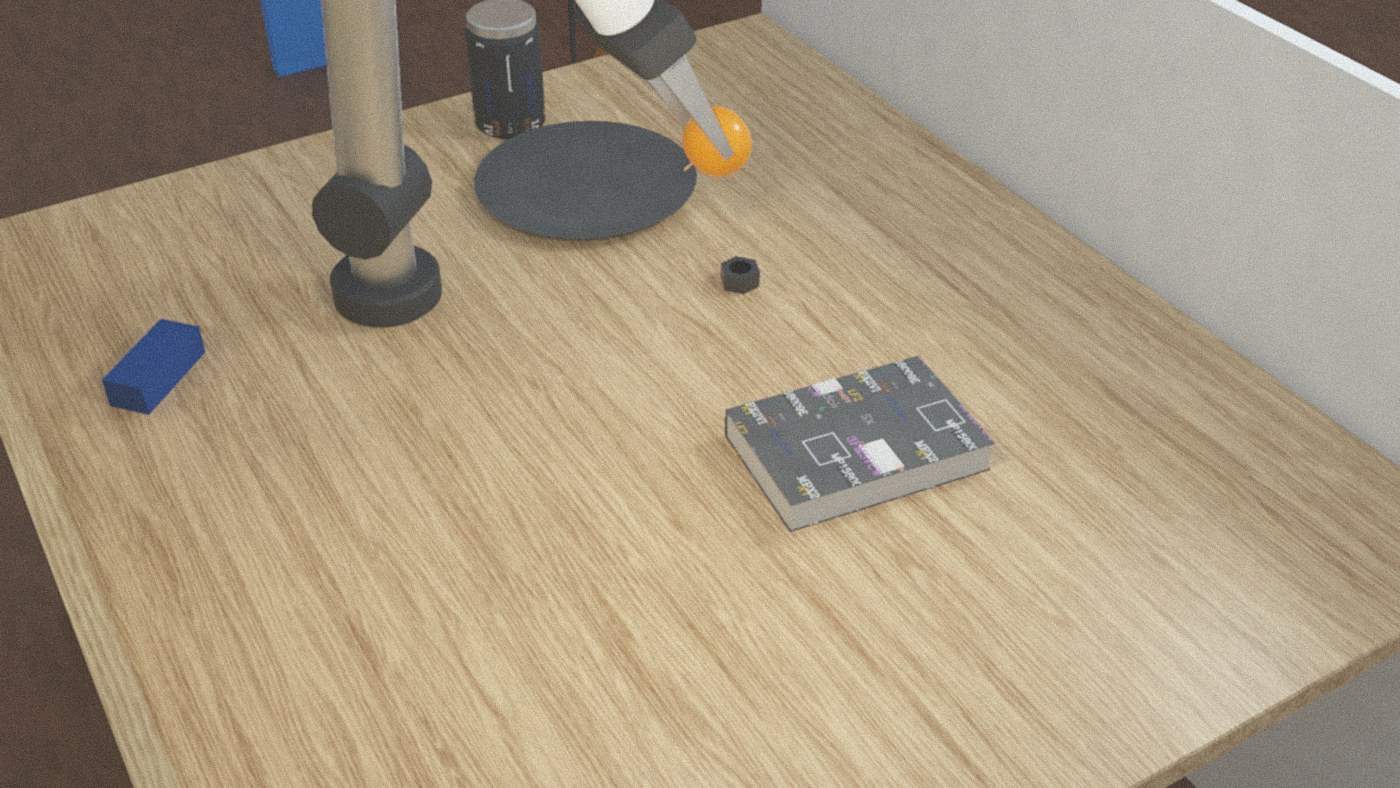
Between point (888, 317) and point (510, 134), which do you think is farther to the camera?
point (510, 134)

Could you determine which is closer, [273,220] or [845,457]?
[845,457]

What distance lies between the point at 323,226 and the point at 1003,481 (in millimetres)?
712

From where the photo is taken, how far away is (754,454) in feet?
4.626

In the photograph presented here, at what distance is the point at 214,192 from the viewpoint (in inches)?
70.84

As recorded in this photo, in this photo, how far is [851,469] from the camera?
138.4cm

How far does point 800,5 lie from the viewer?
2082 mm

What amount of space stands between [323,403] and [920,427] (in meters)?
0.578

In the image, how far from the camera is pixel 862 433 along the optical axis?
1.422 metres

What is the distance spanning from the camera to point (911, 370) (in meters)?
1.494

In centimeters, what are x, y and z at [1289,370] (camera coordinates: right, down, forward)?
(58.4, -2.3, 152.5)

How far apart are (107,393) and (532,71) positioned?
0.645 m

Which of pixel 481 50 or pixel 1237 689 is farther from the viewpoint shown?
pixel 481 50

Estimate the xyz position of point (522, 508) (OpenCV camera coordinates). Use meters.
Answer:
(-0.160, 0.104, 1.393)

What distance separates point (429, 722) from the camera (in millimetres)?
1207

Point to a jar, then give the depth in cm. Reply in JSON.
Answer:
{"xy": [505, 67], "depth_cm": 182.6}

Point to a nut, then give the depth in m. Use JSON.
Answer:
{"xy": [740, 275], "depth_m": 1.638}

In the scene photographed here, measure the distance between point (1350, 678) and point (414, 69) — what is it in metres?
2.508

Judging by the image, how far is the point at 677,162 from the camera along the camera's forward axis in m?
1.828
